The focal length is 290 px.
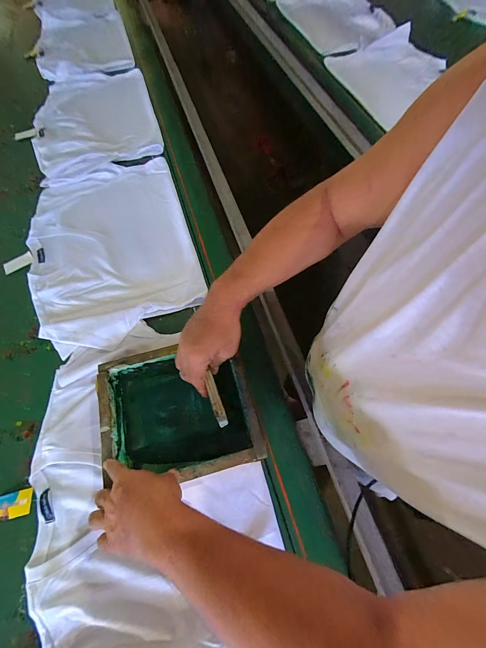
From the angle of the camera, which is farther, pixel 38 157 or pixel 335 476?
pixel 38 157

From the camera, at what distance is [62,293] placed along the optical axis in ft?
2.136

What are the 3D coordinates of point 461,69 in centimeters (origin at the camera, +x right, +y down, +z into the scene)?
(18.2, -21.2, 23.8)

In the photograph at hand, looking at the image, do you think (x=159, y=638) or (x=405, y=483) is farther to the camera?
(x=159, y=638)

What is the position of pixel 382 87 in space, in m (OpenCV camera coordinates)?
(0.521, -0.885, 1.072)

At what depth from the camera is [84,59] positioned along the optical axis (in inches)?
45.01

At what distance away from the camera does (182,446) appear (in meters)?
0.513

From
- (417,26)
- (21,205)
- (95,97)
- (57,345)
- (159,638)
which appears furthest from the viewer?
(417,26)

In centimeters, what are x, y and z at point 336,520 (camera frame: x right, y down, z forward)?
(15.3, 32.2, 47.0)

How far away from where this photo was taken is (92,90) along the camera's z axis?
102.7cm

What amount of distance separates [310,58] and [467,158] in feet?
4.079

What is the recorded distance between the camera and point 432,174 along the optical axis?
0.819 ft

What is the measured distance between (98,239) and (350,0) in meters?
1.584

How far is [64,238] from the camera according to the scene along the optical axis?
0.731 metres

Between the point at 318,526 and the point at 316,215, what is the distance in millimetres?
487

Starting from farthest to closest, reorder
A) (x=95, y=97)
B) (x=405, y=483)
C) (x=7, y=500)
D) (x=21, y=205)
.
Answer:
(x=95, y=97) > (x=21, y=205) > (x=7, y=500) > (x=405, y=483)

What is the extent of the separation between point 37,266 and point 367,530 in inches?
33.97

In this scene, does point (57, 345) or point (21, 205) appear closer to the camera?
point (57, 345)

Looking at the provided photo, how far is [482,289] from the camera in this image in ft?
0.685

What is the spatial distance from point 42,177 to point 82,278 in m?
0.403

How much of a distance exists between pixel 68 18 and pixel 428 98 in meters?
1.759

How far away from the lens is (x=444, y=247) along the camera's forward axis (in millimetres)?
240

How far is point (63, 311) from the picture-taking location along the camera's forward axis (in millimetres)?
638
